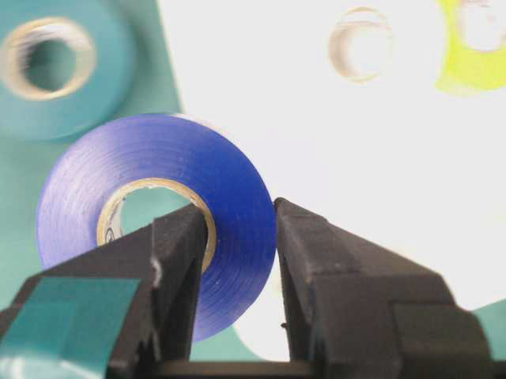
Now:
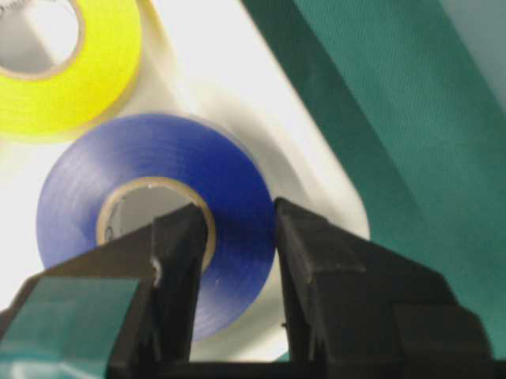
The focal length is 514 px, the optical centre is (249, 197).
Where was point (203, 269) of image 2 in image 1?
moved
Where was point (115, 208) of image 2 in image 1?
moved
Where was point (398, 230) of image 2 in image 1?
out of view
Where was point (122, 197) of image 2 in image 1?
moved
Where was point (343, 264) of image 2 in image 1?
on the gripper
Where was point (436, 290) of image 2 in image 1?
on the gripper
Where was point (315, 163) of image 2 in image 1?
out of view
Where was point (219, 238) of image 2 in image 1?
moved
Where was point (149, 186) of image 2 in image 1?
moved
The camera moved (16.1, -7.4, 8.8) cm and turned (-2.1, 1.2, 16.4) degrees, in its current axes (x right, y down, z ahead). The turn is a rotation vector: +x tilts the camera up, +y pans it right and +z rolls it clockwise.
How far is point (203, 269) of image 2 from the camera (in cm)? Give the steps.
Match in image 1: it moved, so can't triangulate
Depth ≈ 15.2 cm
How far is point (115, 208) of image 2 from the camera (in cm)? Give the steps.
Match in image 1: it moved, so can't triangulate
Depth ≈ 14.7 cm
